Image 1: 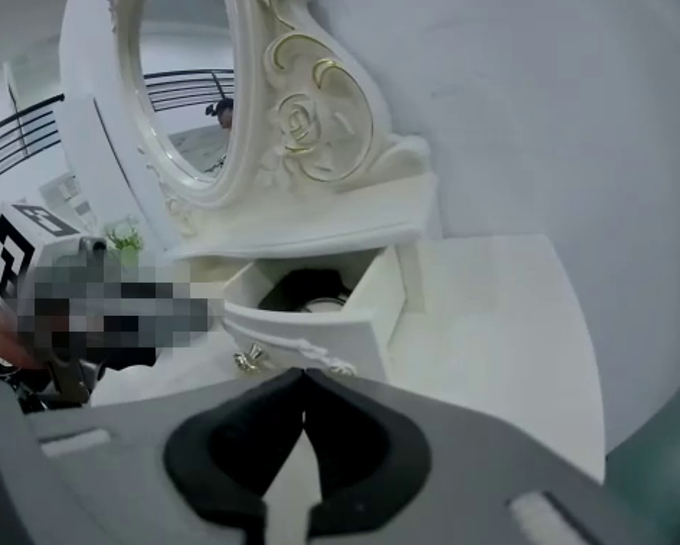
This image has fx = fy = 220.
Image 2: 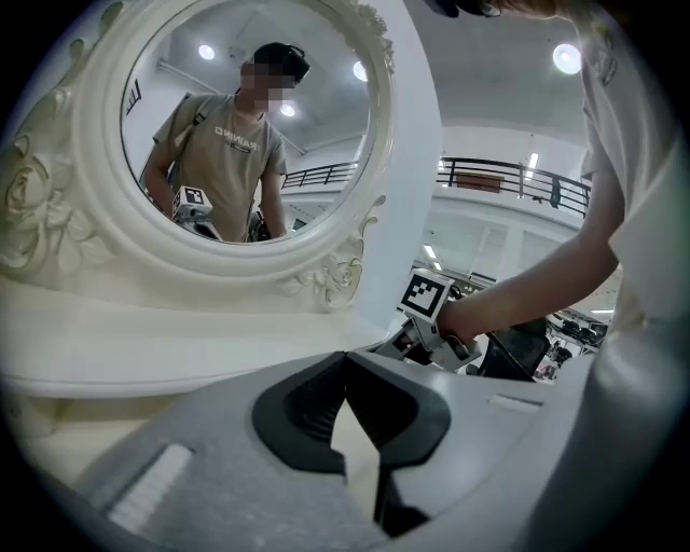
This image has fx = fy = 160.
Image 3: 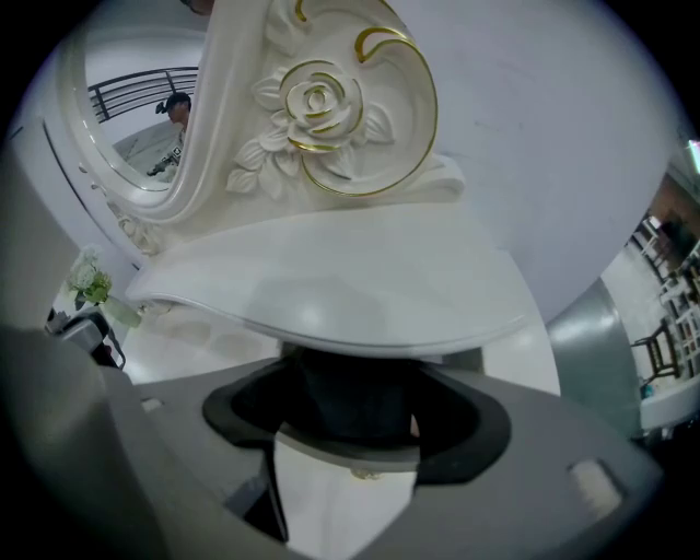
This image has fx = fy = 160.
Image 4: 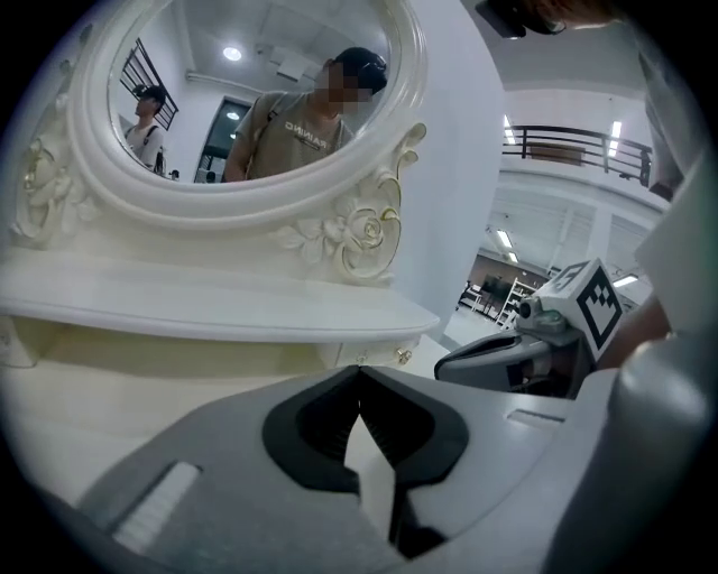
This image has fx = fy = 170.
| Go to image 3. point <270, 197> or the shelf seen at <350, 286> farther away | Point <270, 197>. |
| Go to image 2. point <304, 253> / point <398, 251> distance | 50.0cm. |
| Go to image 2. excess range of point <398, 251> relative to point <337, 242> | 34.6cm. |
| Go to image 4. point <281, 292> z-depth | 18.9cm. |
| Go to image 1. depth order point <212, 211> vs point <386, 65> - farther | Point <212, 211>. |
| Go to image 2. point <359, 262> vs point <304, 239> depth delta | 14.4cm. |
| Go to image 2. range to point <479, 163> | 235.6cm. |
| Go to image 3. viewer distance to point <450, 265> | 10.1cm. |
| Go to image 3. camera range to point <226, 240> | 19.3cm. |
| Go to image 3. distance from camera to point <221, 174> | 13.6cm. |
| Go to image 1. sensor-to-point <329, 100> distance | 20.1cm. |
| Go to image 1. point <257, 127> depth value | 25.0cm. |
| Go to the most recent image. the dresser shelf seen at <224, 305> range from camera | 12.5cm. |
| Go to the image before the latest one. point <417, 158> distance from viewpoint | 11.5cm. |
